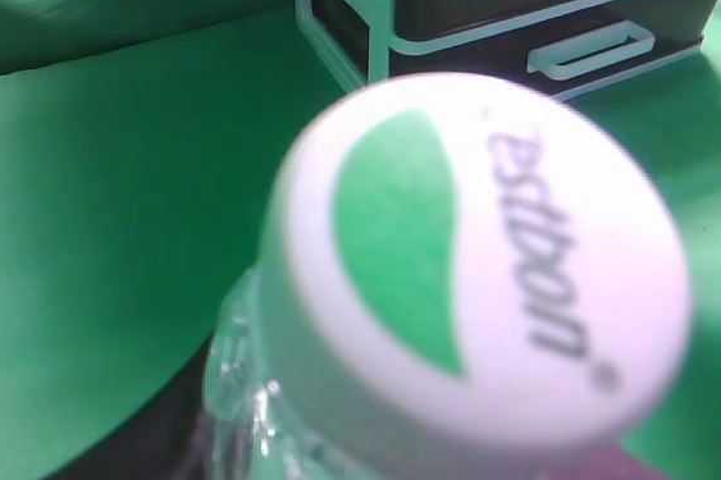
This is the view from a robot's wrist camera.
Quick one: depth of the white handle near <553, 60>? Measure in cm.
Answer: I'd estimate 49.3 centimeters.
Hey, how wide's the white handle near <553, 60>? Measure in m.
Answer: About 0.031 meters across.
